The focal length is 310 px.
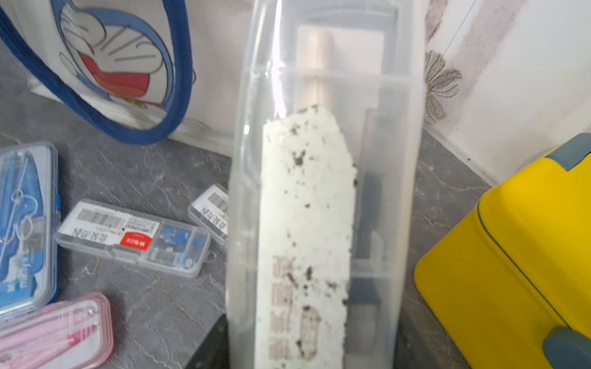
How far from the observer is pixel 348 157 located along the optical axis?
6.7 centimetres

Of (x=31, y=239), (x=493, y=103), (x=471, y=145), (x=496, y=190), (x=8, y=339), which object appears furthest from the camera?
(x=471, y=145)

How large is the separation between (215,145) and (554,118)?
1.281 feet

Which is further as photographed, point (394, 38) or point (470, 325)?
point (470, 325)

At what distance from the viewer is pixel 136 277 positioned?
29.0 centimetres

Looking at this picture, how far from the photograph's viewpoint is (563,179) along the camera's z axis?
0.21m

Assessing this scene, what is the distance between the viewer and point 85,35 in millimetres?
219

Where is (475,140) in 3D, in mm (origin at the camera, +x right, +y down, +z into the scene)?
(252, -58, 420)

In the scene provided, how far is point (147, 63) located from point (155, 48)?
1.9 centimetres

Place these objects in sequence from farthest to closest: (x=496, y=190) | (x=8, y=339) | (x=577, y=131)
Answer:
(x=577, y=131), (x=8, y=339), (x=496, y=190)

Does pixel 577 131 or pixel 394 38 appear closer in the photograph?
pixel 394 38

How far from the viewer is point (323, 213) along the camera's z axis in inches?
2.66

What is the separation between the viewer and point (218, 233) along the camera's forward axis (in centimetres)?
30.2

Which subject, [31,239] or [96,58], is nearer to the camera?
[96,58]

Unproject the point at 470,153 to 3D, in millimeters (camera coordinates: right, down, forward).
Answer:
(251, -43, 434)

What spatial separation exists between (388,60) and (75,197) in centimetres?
34.8

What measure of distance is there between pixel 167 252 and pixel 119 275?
4.6 cm

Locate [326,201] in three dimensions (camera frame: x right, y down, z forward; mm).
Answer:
(7, 3, 67)

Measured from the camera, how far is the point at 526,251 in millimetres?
189

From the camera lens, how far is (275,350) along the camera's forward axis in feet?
0.23

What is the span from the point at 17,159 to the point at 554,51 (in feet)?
1.85

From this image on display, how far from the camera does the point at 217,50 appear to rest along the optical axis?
0.25 meters
